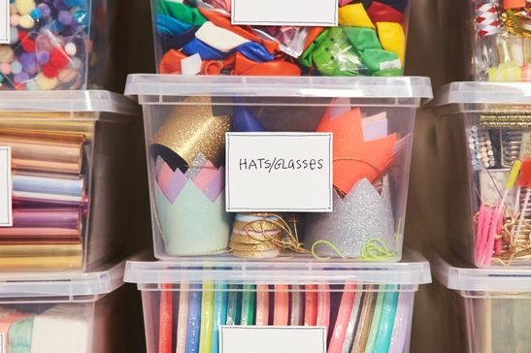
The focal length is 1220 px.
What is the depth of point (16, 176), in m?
1.09
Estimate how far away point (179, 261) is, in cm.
110.8
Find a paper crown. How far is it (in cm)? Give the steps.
Location: (192, 208)
Endpoints: (182, 171), (201, 253)
Apparent size = √((201 - 182)² + (253 - 171)²) = 84 px
True size ≈ 7.6 cm
Distance from the camera = focal length × true size / apparent size = 1220 × 7.6 / 84 = 110.4 cm
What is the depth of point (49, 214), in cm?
109.9
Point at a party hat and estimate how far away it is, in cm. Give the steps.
Location: (354, 224)
Endpoints: (307, 247), (391, 206)
Apparent size = √((391 - 307)² + (247 - 206)²) = 93 px
True size ≈ 8.5 cm
Distance from the camera = focal length × true size / apparent size = 1220 × 8.5 / 93 = 111.5 cm
